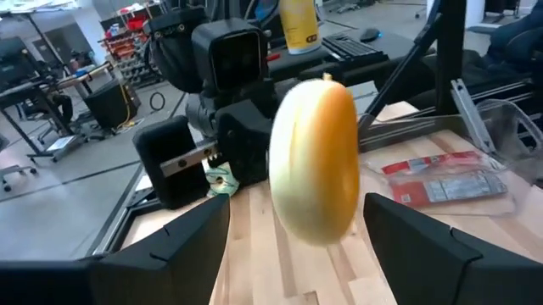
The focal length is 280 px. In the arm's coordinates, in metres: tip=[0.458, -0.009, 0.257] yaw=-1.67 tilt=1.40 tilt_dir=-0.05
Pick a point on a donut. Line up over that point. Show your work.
Donut: at (316, 161)
Going straight down, the gripper lands at: (305, 224)
Error right in the image ~ 0.010 m
Error up in the image ~ 0.010 m
Image right, in the arm's axes = (cos(yaw), sin(yaw)) = (cos(-1.67), sin(-1.67)) = (-0.099, -0.995)
Image up, in the arm's axes = (-sin(yaw), cos(yaw)) = (0.995, -0.099)
Move = error right * image right + error up * image up = 0.010 * (-0.099, -0.995) + 0.010 * (0.995, -0.099) = (0.009, -0.011) m
New position = tip + move = (0.458, -0.009) + (0.009, -0.011) = (0.467, -0.020) m
Distance to move = sqrt(0.009**2 + (-0.011)**2) = 0.014 m
Lined up before the move (within 0.02 m)? 0.014 < 0.02, so yes
